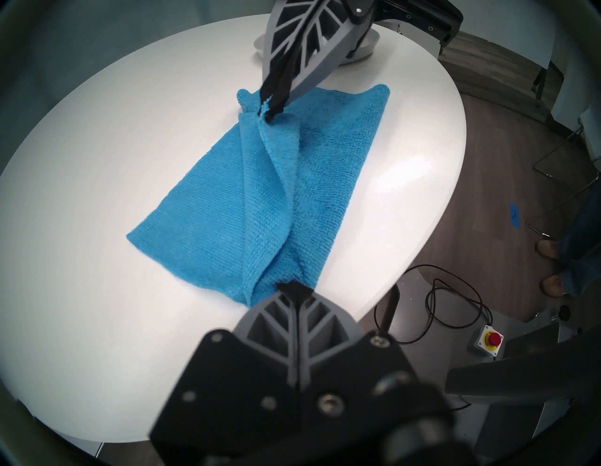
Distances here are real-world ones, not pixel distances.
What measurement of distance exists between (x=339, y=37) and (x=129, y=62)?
26.40 inches

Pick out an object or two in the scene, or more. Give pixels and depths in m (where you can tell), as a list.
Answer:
- red stop button [489, 340]: 0.565 m
- light-grey plate [369, 43]

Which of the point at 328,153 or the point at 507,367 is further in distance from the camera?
the point at 507,367

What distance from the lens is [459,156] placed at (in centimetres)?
16.5

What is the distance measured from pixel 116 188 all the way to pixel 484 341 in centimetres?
89.4

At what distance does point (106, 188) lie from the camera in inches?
7.47

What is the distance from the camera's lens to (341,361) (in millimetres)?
65

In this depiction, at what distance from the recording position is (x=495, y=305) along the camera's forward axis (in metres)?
0.73

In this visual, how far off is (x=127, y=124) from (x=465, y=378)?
0.87 metres

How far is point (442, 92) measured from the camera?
0.729 ft

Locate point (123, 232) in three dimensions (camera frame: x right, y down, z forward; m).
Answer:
(-0.133, 0.001, 0.158)

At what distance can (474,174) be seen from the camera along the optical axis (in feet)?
3.59

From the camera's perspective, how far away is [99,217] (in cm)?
17.0

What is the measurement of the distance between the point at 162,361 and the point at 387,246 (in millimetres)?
138

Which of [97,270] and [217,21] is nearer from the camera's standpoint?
[97,270]

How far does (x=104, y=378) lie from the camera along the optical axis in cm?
10.2

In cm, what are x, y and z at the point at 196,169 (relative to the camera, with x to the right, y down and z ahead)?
(-8.4, -5.1, 18.2)

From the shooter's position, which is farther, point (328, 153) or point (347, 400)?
point (328, 153)
